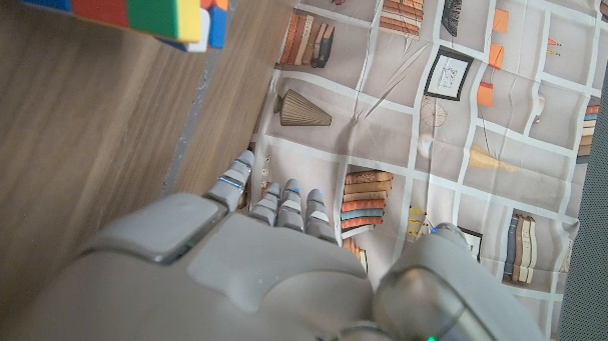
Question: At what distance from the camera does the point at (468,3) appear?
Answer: 0.567 metres.

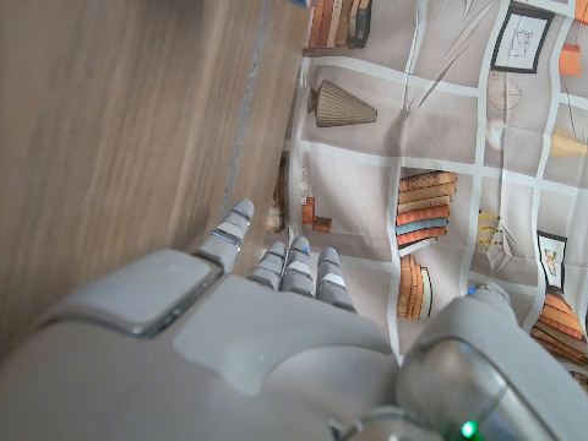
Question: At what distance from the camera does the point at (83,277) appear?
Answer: 0.107 metres.

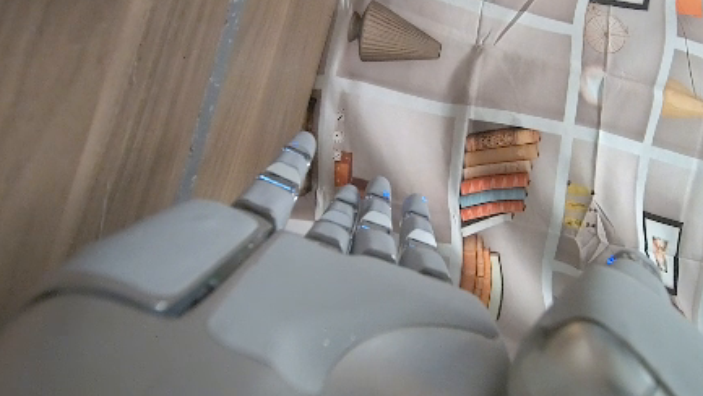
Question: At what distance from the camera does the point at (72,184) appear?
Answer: 0.169 metres.

